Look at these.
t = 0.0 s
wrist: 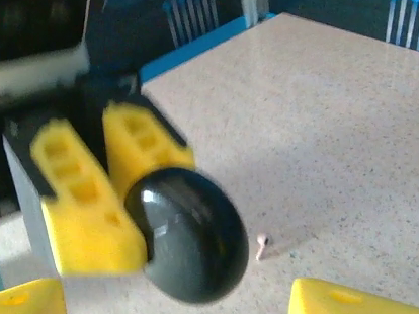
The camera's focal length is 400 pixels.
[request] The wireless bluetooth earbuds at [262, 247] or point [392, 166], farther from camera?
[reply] Point [392, 166]
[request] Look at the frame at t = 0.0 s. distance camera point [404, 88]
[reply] 60.6 cm
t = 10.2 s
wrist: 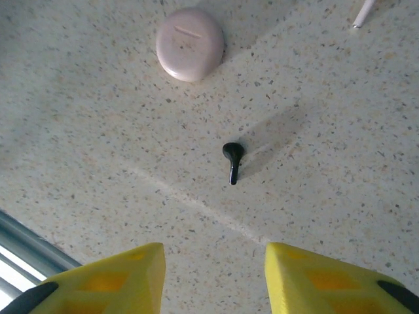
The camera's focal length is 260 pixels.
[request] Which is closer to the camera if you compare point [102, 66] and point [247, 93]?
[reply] Point [247, 93]
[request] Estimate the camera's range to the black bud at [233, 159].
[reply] 19.1 cm
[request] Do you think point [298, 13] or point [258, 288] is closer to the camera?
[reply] Point [298, 13]
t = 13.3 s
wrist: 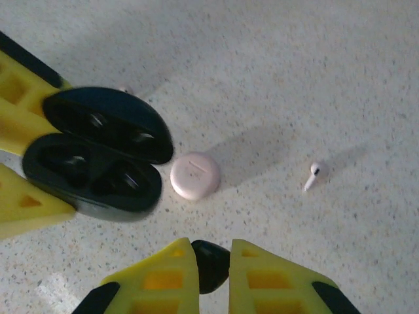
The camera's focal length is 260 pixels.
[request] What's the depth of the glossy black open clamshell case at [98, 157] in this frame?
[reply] 9.1 cm
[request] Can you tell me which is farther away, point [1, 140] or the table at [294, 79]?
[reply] The table at [294, 79]
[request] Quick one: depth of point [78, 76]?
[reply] 33.6 cm
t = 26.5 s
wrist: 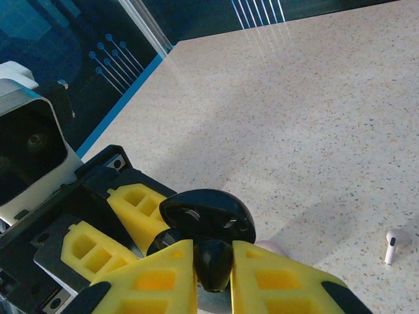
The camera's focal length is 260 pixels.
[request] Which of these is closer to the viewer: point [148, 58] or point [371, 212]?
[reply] Point [371, 212]
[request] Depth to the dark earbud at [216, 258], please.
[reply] 8.1 cm
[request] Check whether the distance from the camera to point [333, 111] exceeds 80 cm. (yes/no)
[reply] No
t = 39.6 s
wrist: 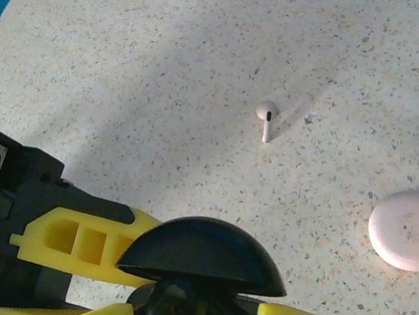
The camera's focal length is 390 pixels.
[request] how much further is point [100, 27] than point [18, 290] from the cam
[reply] 30.3 cm
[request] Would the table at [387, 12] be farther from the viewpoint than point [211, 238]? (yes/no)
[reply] Yes
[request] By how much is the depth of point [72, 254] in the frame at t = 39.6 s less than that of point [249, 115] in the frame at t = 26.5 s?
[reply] 30.8 cm
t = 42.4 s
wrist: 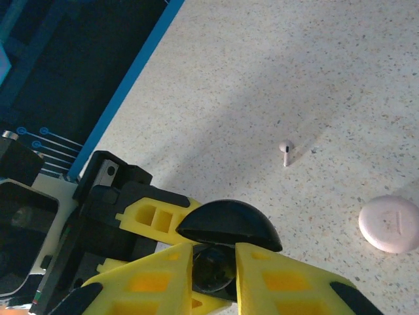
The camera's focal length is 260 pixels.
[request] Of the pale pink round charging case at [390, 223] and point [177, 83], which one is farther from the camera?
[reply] Point [177, 83]
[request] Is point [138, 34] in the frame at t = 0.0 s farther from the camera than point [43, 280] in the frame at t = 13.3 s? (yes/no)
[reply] Yes
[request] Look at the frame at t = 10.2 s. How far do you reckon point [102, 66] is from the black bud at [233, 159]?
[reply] 13.8 cm
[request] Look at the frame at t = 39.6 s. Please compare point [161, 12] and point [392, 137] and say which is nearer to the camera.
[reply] Point [392, 137]
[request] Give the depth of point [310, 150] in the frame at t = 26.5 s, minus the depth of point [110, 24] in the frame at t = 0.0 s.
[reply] -42.1 cm
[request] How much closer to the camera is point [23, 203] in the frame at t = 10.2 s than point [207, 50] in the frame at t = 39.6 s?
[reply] 9.7 cm
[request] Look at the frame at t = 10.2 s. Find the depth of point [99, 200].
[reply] 24.1 cm
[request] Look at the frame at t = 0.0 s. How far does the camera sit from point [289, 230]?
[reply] 45.0 cm
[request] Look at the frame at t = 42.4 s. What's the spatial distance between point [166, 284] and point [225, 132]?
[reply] 33.2 cm
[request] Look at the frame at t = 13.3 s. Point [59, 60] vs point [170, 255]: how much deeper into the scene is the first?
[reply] 27.3 cm
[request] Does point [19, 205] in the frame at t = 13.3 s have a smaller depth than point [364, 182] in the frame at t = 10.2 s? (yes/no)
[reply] Yes
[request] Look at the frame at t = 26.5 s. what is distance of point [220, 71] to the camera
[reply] 56.6 cm
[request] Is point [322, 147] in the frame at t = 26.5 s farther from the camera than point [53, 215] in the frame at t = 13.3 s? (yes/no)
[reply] Yes
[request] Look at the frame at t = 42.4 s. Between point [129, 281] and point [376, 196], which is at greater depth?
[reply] Point [376, 196]
